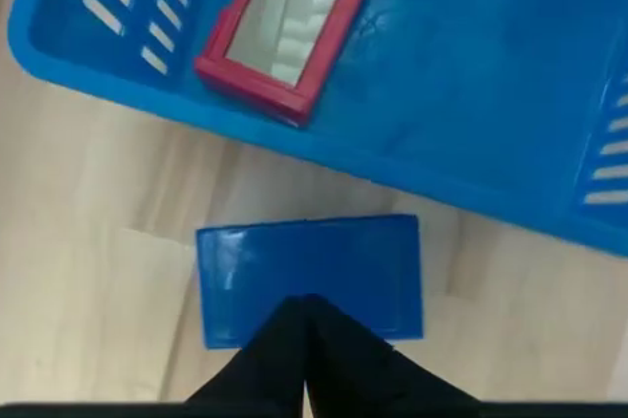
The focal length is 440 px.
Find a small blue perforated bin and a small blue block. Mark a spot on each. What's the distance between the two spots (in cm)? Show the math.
Small blue perforated bin: at (506, 107), depth ≈ 12.3 cm
Small blue block: at (346, 260), depth ≈ 11.6 cm
Gap in the image plane ≈ 6.4 cm
Depth gap = 12.3 - 11.6 = 0.7 cm
Distance = √(gap in the image plane² + depth gap²) = √(6.4² + 0.7²) = 6.4 cm
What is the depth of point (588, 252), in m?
0.126
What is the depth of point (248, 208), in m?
0.130
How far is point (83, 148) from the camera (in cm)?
13.4
